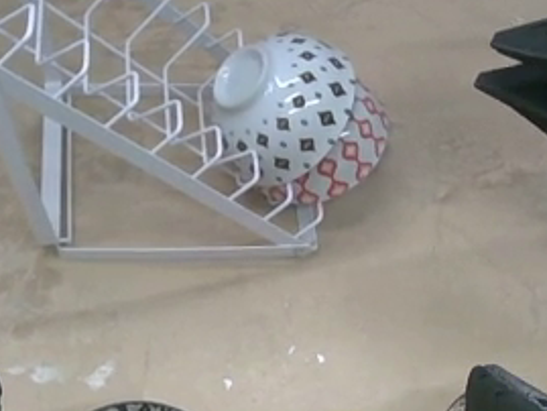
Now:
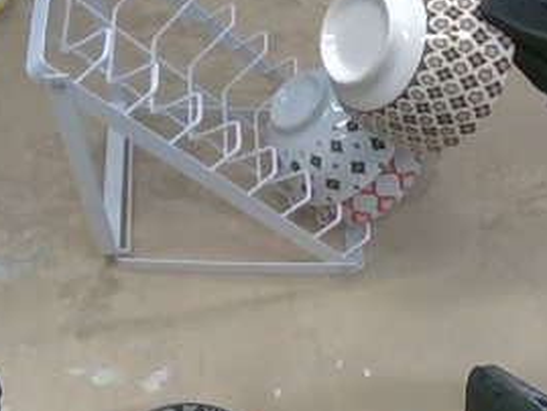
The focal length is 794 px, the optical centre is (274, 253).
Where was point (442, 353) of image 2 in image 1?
[398, 335]
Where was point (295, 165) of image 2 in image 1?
[242, 145]
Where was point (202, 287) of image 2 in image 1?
[146, 276]
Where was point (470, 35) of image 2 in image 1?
moved
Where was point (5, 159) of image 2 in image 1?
out of view
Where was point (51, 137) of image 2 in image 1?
out of view
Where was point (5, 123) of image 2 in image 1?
out of view
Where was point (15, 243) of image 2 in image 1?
out of view
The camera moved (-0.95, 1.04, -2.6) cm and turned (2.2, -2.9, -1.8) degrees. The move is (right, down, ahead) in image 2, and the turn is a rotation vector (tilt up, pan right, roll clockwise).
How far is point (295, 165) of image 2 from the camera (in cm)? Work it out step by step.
In image 1: (242, 145)
Lens distortion: small
Without the rotation = (242, 145) rotated by (-2.2, 2.9, 1.8) degrees = (285, 176)
Disparity in y = 176 − 165 = 11 px
Pixels from centre = 176 − 253 = -77 px
Depth = (focal length × move down − pixels from centre × move ahead) ÷ disparity = (794 × 1.04 − (-77) × (-2.6)) ÷ 11 = (825.76 − 200.2) ÷ 11 = 625.56 ÷ 11 = 56.9 cm
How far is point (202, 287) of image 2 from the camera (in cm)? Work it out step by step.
In image 1: (146, 276)
Lens distortion: small
Without the rotation = (146, 276) rotated by (-2.2, 2.9, 1.8) degrees = (186, 303)
Disparity in x = 186 − 202 = -16 px
Pixels from centre = 186 − 274 = -88 px
Depth = (focal length × move right − pixels from centre × move ahead) ÷ disparity = (794 × (-0.95) − (-88) × (-2.6)) ÷ (-16) = (-754.3 − 228.8) ÷ (-16) = -983.1 ÷ (-16) = 61.4 cm
